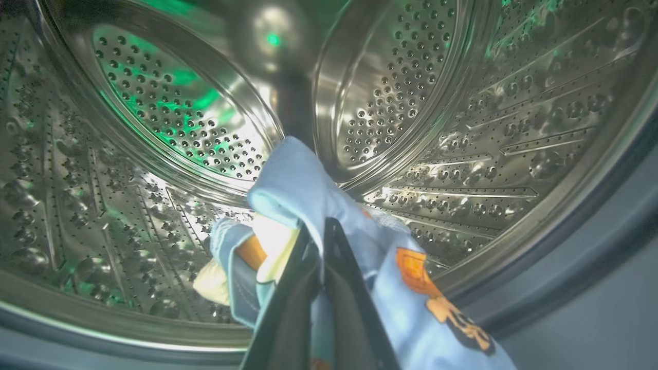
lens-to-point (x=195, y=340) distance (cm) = 17.2
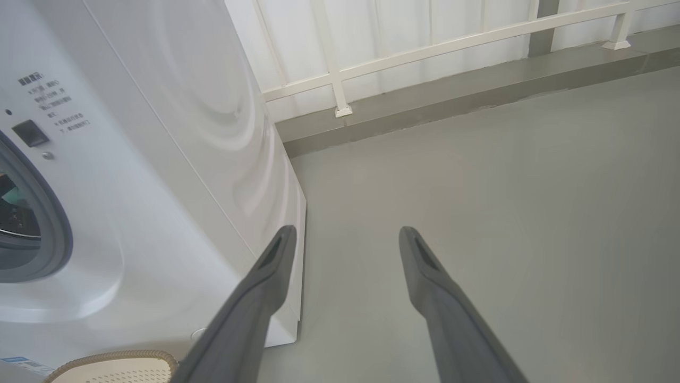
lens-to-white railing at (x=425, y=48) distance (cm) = 104.0
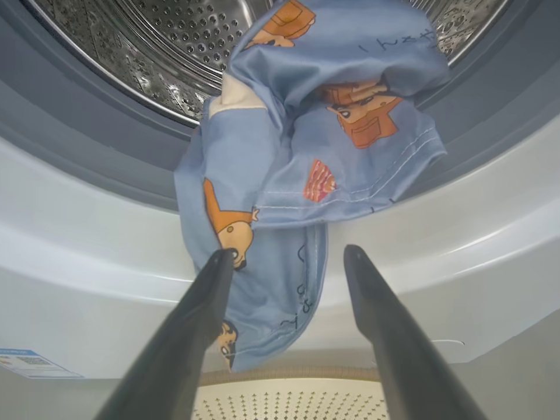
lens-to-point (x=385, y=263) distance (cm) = 22.2
